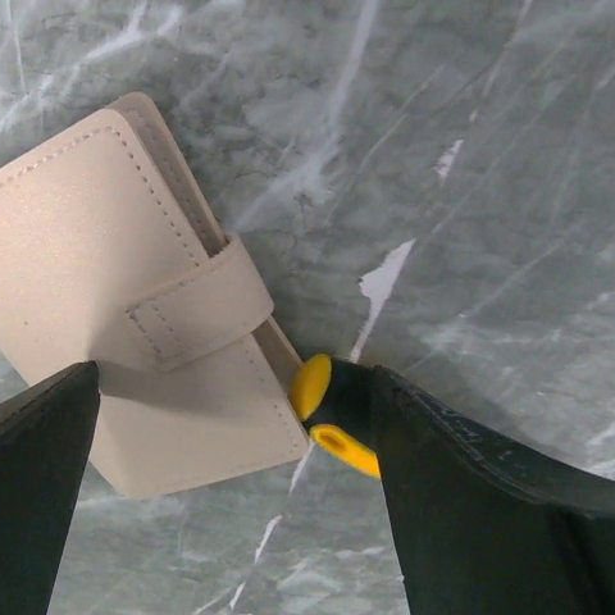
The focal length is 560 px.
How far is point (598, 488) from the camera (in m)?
0.07
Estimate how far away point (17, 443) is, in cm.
9.8
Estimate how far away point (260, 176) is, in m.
0.15
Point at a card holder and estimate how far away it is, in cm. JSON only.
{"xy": [81, 253], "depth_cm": 13.6}
